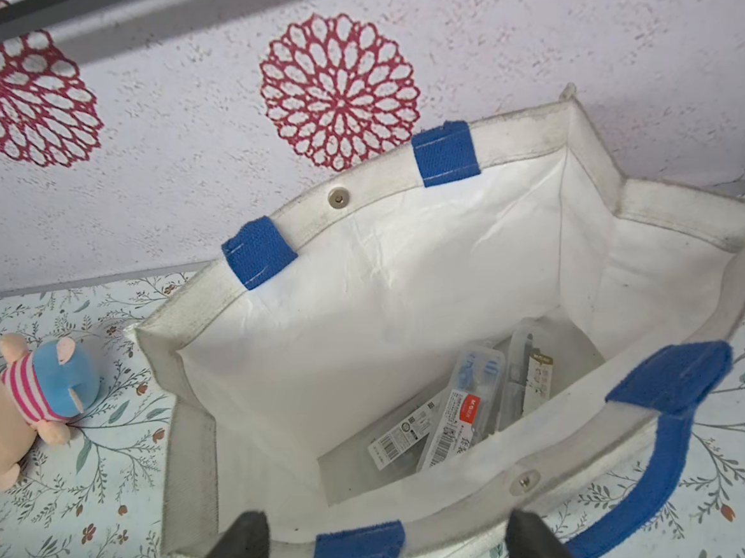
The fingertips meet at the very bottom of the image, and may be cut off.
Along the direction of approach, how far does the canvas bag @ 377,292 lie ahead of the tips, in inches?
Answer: 10.1 in
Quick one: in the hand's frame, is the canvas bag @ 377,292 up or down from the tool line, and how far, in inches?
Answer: down by 2.7 in
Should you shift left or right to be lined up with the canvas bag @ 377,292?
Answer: left
